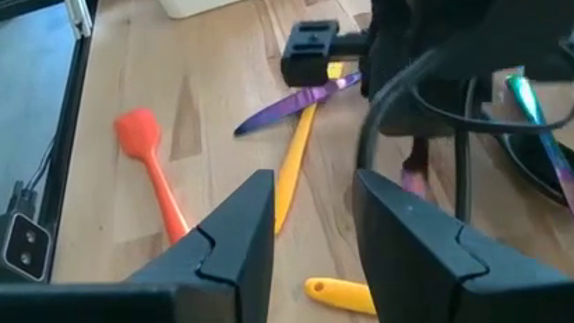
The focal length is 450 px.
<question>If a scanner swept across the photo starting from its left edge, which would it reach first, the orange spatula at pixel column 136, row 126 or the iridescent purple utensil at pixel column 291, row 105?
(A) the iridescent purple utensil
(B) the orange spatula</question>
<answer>(B) the orange spatula</answer>
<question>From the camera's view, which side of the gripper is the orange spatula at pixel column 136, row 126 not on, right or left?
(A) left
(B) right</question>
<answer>(B) right</answer>
